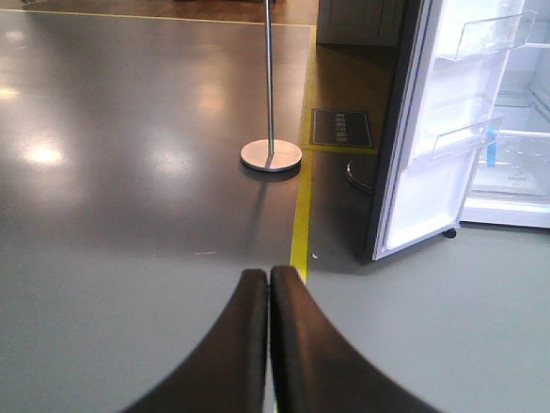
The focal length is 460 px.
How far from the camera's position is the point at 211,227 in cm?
163.1

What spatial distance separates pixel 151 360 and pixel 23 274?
55.1 centimetres

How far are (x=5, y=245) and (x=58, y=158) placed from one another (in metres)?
0.602

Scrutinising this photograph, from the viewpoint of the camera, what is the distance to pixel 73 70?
304.4 centimetres

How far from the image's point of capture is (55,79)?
2.878m

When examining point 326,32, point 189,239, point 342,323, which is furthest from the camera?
point 326,32

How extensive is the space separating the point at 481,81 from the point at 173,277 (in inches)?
40.88

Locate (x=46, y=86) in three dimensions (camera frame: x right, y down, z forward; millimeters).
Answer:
(-1382, -729, 2777)

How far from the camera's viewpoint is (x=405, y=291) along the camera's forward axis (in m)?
1.391

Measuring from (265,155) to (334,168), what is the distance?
0.302 meters

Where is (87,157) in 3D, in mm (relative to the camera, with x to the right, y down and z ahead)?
(-827, -217, 2042)

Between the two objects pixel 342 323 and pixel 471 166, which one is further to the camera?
pixel 471 166

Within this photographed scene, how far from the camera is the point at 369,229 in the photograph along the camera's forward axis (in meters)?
1.402

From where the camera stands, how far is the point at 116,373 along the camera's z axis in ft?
3.756

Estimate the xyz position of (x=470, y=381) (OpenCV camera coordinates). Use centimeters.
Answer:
(46.4, 41.5, 114.8)

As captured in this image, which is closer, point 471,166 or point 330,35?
point 471,166

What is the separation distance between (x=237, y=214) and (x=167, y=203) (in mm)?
273

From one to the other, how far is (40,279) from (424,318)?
1.116 metres

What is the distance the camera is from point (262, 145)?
208.7 centimetres

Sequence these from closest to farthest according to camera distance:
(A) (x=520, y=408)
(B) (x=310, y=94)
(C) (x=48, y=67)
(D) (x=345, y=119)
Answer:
(A) (x=520, y=408)
(D) (x=345, y=119)
(B) (x=310, y=94)
(C) (x=48, y=67)

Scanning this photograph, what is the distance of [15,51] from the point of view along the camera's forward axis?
3363 millimetres

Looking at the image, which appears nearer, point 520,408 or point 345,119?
point 520,408

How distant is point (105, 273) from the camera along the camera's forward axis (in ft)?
4.703
